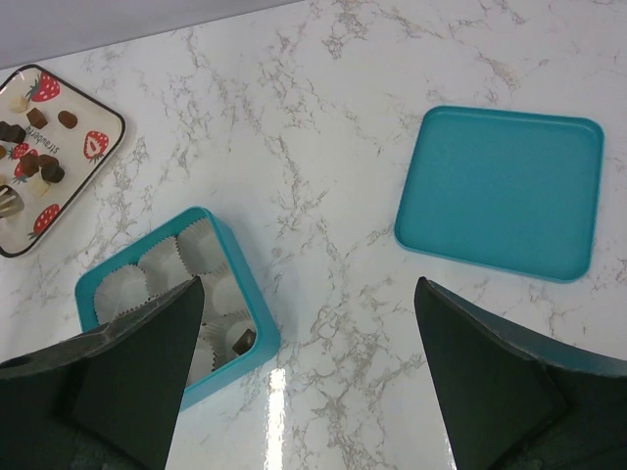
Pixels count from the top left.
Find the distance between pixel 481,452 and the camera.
From the lens, pixel 481,452 is about 9.2 cm away.
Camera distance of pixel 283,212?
The distance from the camera to pixel 283,212 comes out to 47.0 cm.
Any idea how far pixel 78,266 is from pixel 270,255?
Pixel 78,266 and pixel 270,255 are 28.2 cm apart.
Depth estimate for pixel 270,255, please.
From the lens, pixel 270,255 is about 45.3 cm away.
